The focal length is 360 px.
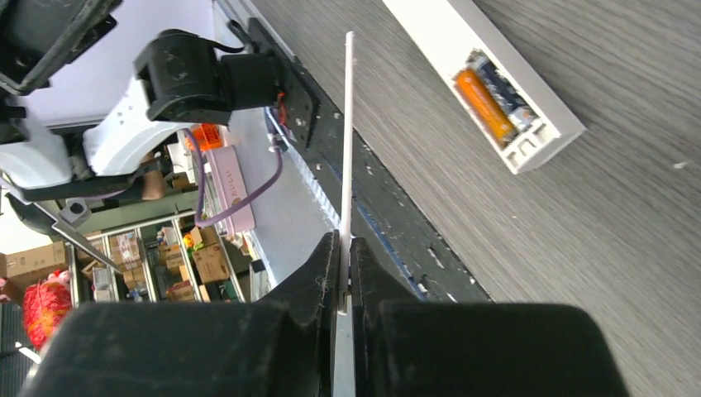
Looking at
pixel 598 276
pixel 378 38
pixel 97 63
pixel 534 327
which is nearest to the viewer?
pixel 534 327

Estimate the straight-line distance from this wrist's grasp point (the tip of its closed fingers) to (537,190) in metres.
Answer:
0.11

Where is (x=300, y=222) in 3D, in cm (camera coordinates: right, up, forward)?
(-7.4, -3.1, 50.6)

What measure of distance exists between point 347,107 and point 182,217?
185.56 inches

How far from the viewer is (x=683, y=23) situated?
0.12m

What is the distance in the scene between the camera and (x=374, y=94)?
0.28m

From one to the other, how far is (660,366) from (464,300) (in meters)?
0.11

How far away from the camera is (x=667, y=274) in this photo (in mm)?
143

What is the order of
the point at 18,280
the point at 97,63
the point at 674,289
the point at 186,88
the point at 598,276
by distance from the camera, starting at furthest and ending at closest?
the point at 18,280, the point at 97,63, the point at 186,88, the point at 598,276, the point at 674,289

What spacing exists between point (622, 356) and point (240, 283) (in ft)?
13.23

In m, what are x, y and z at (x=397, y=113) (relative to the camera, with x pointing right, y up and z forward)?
(0.033, 0.064, 0.266)

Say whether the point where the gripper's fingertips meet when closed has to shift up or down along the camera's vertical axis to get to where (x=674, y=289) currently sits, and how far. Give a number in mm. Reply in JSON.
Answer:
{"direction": "down", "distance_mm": 19}

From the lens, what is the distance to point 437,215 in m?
0.26

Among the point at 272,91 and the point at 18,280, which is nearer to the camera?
the point at 272,91

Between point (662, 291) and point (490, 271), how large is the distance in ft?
0.29

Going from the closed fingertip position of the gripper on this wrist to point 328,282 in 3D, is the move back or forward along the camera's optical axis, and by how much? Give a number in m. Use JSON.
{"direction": "back", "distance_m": 0.059}

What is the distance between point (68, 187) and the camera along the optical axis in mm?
477

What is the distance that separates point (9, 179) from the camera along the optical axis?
1.396 ft

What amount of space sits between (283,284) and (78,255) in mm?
4643

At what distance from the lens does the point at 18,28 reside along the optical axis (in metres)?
0.16

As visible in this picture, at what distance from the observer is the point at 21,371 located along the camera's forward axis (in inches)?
123.34

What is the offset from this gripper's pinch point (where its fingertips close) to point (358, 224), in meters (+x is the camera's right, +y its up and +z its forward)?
(0.009, -0.008, 0.203)

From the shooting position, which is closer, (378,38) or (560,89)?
(560,89)

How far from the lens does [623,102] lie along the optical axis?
141mm

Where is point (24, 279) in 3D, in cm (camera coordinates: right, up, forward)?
(-318.4, -76.9, 343.4)

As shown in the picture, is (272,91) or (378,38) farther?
(272,91)
